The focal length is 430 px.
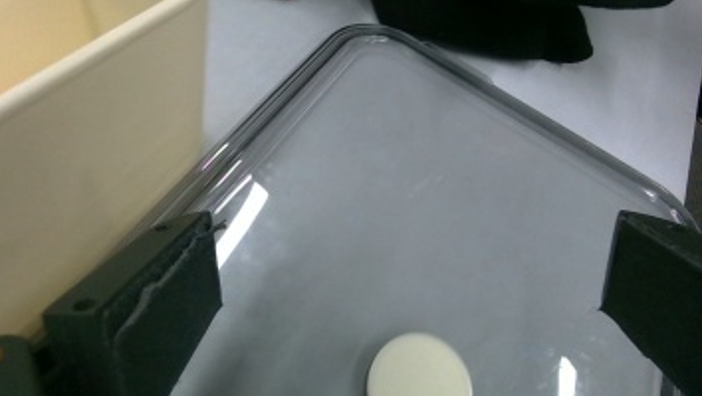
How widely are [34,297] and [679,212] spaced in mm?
258

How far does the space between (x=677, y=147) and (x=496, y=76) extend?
114mm

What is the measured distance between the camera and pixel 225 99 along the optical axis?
0.579ft

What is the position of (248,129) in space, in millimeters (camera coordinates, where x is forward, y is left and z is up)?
(171, 40, 27)

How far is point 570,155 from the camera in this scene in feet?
0.687

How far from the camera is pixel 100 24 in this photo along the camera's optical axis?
15.2 centimetres

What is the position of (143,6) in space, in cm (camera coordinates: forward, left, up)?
(13.5, 6.4, 5.9)

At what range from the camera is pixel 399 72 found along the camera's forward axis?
208 mm

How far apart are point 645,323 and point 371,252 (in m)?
0.099

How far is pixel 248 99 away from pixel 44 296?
3.94 inches

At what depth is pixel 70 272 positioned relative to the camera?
0.396 feet

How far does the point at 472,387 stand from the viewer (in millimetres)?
142

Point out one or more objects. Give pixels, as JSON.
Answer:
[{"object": "clear plastic tray", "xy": [423, 143]}]

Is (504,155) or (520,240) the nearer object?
(520,240)

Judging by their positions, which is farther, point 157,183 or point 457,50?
point 457,50

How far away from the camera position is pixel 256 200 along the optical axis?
157mm

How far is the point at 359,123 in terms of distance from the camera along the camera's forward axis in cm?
18.7

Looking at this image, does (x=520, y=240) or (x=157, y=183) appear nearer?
(x=157, y=183)
